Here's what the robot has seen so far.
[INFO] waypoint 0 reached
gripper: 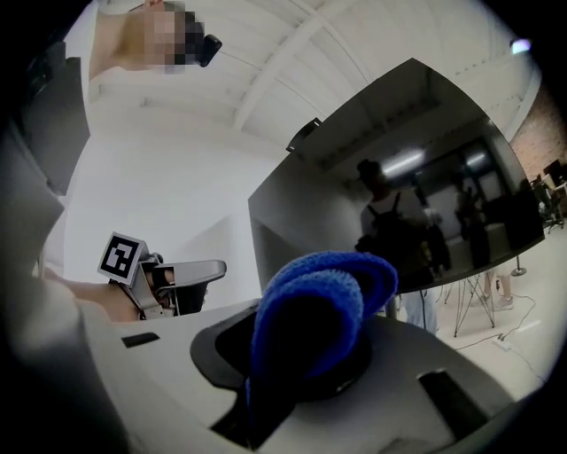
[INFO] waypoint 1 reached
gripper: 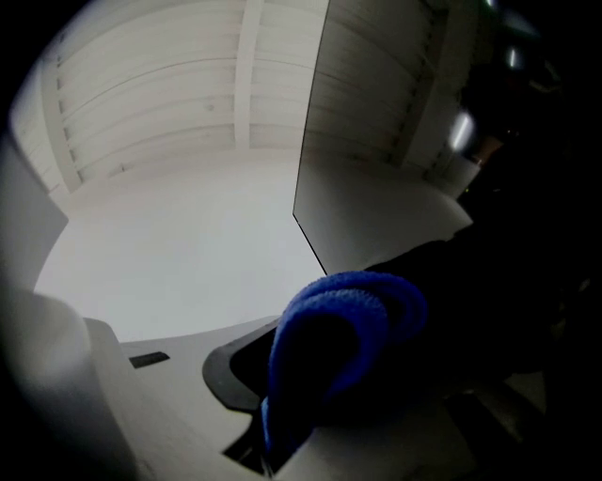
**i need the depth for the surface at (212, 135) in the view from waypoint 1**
roughly 809 millimetres

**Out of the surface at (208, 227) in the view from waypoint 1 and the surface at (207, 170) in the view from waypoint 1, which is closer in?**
the surface at (208, 227) in the view from waypoint 1

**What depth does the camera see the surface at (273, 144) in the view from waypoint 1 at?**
roughly 885 millimetres

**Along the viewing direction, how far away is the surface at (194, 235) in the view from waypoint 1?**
roughly 263 millimetres

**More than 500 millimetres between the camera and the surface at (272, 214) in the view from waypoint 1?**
no

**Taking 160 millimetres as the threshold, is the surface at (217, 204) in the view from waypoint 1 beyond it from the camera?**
yes

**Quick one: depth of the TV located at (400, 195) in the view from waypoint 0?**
roughly 283 millimetres

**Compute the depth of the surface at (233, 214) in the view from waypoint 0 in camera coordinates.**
roughly 1012 millimetres

